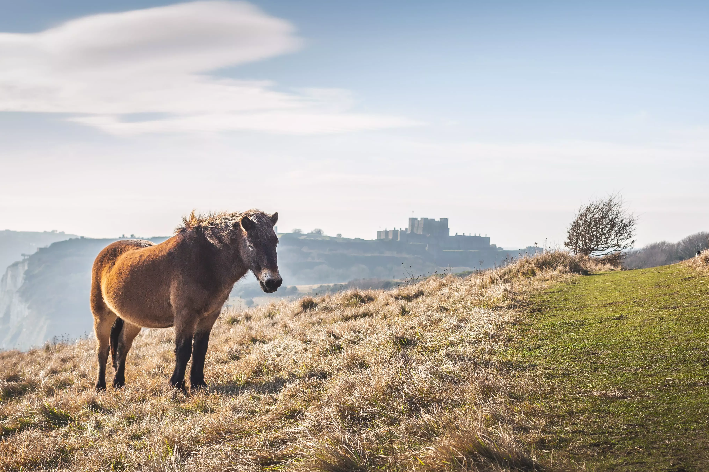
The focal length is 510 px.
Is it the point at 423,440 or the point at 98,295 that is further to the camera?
the point at 98,295

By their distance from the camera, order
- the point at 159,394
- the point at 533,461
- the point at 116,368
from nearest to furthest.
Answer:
the point at 533,461
the point at 159,394
the point at 116,368

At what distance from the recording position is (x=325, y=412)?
14.8 feet

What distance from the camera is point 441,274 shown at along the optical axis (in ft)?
59.7

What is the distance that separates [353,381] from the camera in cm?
561

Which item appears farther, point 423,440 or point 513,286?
point 513,286

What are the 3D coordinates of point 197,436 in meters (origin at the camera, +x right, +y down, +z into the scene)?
(-1.45, 1.88, 4.84)

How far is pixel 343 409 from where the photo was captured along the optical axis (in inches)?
182

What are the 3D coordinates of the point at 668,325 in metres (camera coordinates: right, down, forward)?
(3.86, 1.12, 5.97)

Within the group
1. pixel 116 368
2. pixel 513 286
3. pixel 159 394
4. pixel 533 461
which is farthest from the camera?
pixel 513 286

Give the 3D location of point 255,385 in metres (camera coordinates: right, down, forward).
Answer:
(-1.46, 2.23, 7.63)

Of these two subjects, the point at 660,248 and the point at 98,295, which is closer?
the point at 98,295

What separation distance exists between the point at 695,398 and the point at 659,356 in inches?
53.8

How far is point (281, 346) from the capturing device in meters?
10.3

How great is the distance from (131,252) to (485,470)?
7938 mm

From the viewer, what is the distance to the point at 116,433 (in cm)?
613

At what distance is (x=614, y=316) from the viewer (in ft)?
23.6

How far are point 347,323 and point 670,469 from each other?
30.4ft

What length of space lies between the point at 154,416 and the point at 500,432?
15.2 feet

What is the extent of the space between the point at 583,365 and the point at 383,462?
2728 mm

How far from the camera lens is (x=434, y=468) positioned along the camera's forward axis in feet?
10.1

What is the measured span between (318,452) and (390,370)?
7.13ft

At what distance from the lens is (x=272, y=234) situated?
789 centimetres
